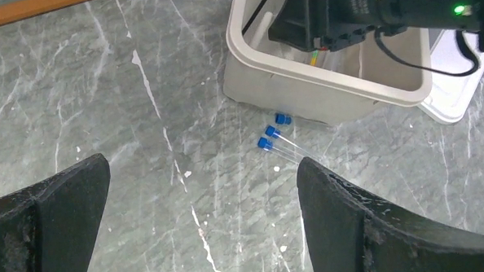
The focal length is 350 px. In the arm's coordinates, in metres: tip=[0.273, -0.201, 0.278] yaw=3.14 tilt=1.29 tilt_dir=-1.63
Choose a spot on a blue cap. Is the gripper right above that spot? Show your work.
Blue cap: pixel (264, 144)
Where the gripper would land: (159, 227)
Offset right in the image ≈ 0.123 m
Offset up in the image ≈ 0.104 m
Image right, in the arm's axes = (cos(yaw), sin(yaw)) = (cos(3.14), sin(3.14)) = (-1.000, 0.002)
Image up, in the arm's axes = (-sin(yaw), cos(yaw)) = (-0.002, -1.000)
Move = offset right · image right + offset up · image up = 0.123 · (-1.000, 0.002) + 0.104 · (-0.002, -1.000) = (-0.123, -0.104) m
Goal = tip + move = (0.273, -0.201) + (-0.123, -0.104) = (0.150, -0.305) m
Distance to move = √((-0.123)² + (-0.104)²) = 0.161 m
Lined up (within 0.02 m)? 0.161 ≥ 0.02, so no
